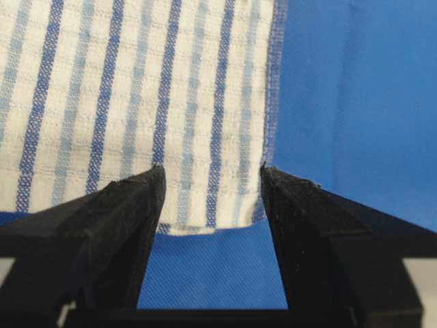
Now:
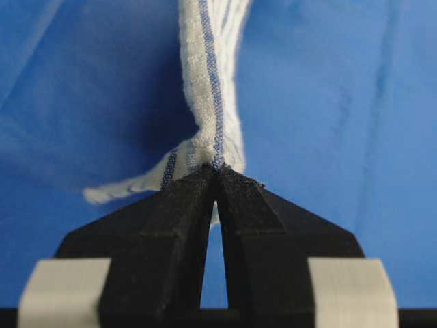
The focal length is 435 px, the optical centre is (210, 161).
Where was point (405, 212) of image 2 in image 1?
[405, 63]
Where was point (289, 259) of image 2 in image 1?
on the gripper
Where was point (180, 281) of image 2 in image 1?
on the gripper
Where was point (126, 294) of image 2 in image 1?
on the gripper
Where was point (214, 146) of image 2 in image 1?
moved
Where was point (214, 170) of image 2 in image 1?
on the gripper
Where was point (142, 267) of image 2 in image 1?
on the gripper
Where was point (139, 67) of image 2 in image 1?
out of view
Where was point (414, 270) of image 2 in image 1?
[415, 142]
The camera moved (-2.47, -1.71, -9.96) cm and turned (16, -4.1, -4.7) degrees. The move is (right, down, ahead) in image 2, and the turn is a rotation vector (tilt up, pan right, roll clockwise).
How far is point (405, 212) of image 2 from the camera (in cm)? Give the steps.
Same point in image 1: (405, 63)
Lens distortion: small
Corrected for the turn = (405, 63) rotated by (-16, 4.1, 4.7) degrees = (442, 203)
Disparity in x = 442 - 405 = 37 px
Pixels from centre = 442 - 210 = 232 px
Depth = (focal length · move right - pixels from centre · move ahead) / disparity = (435 · (-2.47) - 232 · (-9.96)) / 37 = (-1074.45 - (-2310.72)) / 37 = 1236.27 / 37 = 33.4 cm
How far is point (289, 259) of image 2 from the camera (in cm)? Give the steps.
Same point in image 1: it moves with the camera, so can't triangulate
Depth by eye ≈ 8.6 cm
